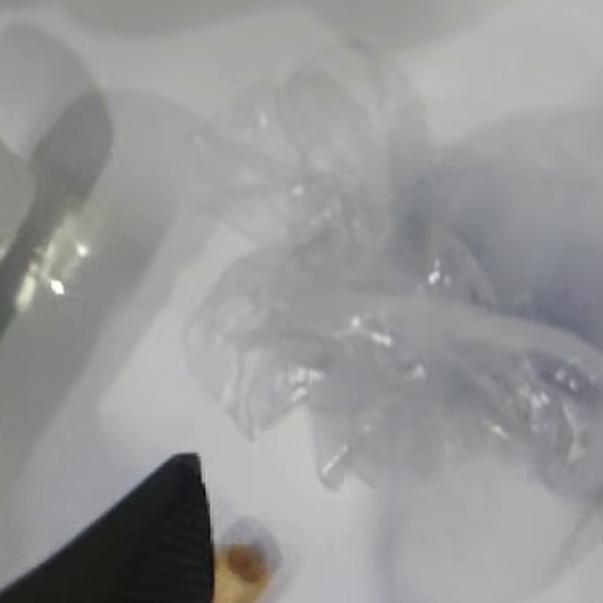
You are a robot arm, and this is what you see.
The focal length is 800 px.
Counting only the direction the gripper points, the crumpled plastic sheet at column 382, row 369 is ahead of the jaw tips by 3.8 centimetres.
